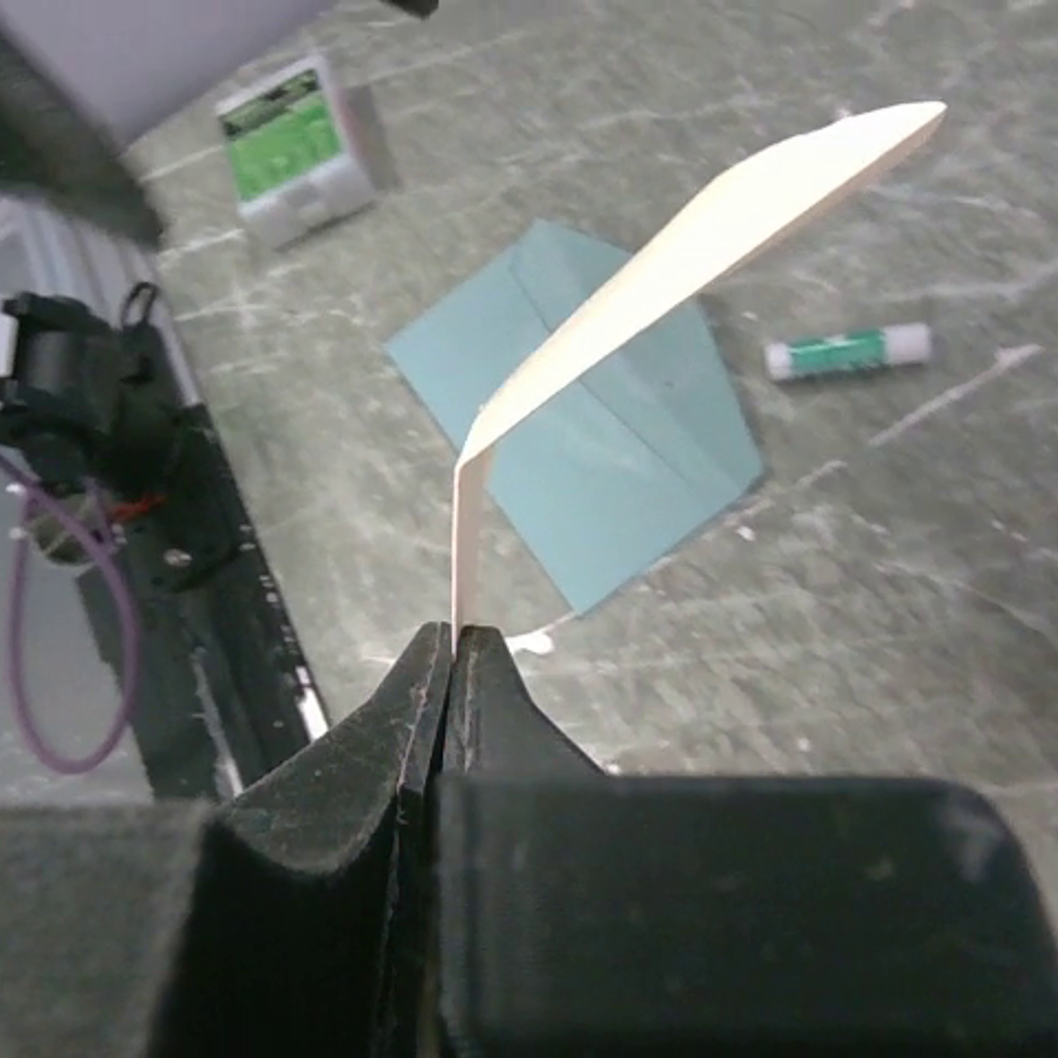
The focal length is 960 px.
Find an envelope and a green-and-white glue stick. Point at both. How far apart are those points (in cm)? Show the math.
Envelope: at (629, 461), depth ≈ 53.9 cm
Green-and-white glue stick: at (889, 347), depth ≈ 49.8 cm
Gap across the image ≈ 14.3 cm
Depth gap = 53.9 - 49.8 = 4.1 cm
Total distance = √(gap across the image² + depth gap²) = √(14.3² + 4.1²) = 14.9 cm
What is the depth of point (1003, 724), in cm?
44.8
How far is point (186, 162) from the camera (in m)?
0.719
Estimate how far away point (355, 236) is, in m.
0.647
